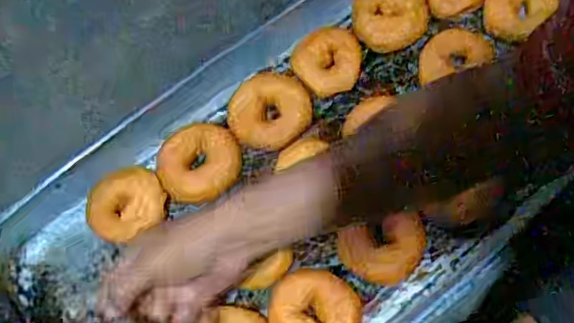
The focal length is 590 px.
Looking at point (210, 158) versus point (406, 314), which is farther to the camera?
point (210, 158)

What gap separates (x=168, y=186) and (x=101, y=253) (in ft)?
0.36

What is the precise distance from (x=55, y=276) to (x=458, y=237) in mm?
473

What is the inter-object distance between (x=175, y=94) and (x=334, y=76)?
202mm

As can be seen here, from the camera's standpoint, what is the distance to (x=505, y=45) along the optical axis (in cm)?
75.5

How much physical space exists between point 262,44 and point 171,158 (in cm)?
19.0

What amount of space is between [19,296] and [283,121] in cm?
37.2

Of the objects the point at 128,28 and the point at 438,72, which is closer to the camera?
the point at 128,28

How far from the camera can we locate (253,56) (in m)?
0.78

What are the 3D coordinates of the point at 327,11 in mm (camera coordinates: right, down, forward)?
(54, -197, 761)

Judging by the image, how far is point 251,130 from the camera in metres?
0.74

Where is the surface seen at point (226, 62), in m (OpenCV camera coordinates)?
(-0.076, -0.127, 0.749)

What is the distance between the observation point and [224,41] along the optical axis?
2.343 ft

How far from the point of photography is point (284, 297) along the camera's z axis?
25.84 inches

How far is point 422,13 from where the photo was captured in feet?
2.52

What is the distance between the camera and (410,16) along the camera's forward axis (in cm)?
76.4

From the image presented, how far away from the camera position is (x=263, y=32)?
0.75 meters

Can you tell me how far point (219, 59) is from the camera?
2.414 ft

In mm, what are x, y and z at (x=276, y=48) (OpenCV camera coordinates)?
(-13, -151, 781)

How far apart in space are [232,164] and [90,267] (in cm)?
20.6
